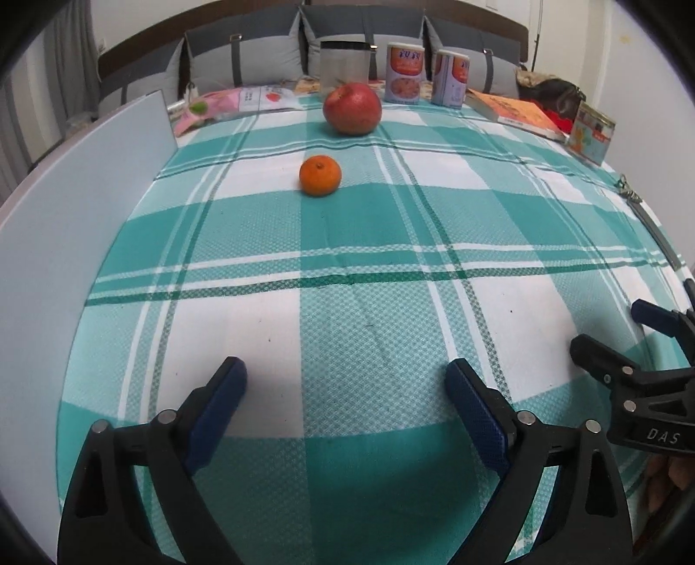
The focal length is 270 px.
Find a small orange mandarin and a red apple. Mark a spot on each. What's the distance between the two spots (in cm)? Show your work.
Small orange mandarin: pixel (320, 175), depth: about 18.2 cm
Red apple: pixel (352, 109), depth: about 23.7 cm
Offset across the image: about 10.9 cm
Depth offset = 23.7 - 18.2 = 5.5 cm
Straight-line distance = sqrt(offset across the image^2 + depth offset^2) = sqrt(10.9^2 + 5.5^2) = 12.2 cm
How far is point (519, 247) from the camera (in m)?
0.17
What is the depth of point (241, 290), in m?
0.14
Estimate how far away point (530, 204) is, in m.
0.20
